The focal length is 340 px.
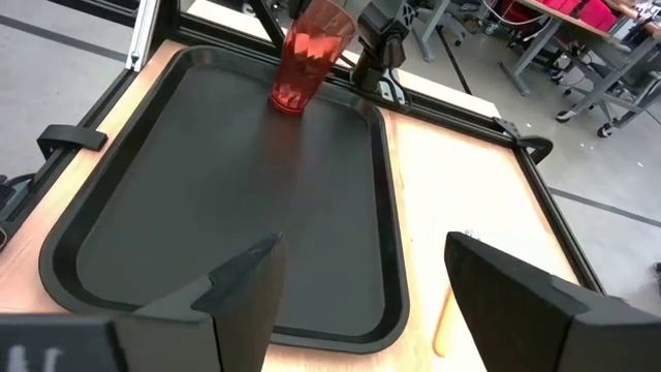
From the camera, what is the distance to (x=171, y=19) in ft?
1.779

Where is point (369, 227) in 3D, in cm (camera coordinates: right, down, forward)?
(5.0, 5.3, 45.0)

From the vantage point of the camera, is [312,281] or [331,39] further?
[331,39]

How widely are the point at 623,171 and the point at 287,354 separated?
3733 mm

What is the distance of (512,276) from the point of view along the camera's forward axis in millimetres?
74

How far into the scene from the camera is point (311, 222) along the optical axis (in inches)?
16.61

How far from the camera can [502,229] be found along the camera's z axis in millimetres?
545

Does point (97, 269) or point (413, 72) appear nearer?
point (97, 269)

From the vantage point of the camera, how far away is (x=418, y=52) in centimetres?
305.7

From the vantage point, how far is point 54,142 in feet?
1.210

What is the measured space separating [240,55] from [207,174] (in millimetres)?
252

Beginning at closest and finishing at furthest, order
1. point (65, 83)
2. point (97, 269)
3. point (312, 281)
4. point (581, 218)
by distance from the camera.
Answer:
point (97, 269) → point (312, 281) → point (65, 83) → point (581, 218)

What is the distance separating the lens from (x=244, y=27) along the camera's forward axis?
662 millimetres

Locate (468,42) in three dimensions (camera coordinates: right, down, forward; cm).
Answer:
(149.5, -158.5, 366.5)

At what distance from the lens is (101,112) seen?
1.373 feet

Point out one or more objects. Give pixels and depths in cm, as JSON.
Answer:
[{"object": "cup", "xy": [308, 54], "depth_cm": 46.2}, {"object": "tray", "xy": [186, 207], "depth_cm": 37.6}]

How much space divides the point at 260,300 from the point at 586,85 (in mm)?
4789

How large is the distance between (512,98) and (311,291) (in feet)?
11.004
